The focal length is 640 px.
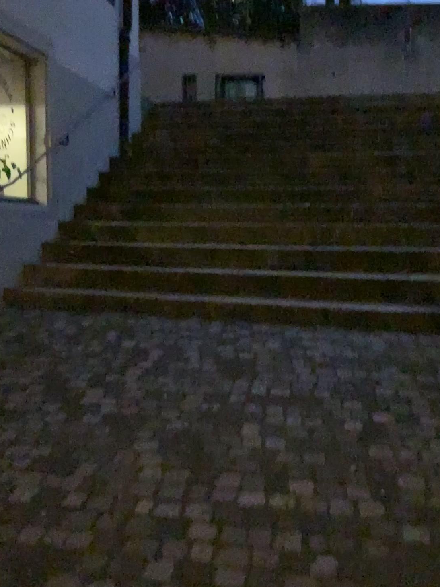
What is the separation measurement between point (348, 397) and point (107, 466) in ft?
4.09

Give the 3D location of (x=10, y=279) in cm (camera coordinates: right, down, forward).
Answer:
(-162, -11, 498)

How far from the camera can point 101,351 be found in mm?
3904

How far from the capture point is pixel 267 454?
2.57 meters

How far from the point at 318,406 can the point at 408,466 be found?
2.09 ft

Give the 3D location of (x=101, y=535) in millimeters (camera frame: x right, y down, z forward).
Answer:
(-388, 792, 2083)

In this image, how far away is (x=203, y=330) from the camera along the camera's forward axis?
426 centimetres

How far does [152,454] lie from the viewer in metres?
2.60

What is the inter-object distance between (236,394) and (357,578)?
143cm

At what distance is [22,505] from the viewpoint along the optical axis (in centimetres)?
226

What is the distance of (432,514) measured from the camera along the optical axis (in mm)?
2150

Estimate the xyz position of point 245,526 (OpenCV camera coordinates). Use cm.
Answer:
(9, 78, 210)

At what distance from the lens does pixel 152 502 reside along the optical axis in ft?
7.42

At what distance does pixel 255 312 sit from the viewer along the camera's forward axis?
179 inches

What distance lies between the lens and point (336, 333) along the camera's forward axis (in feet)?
13.7
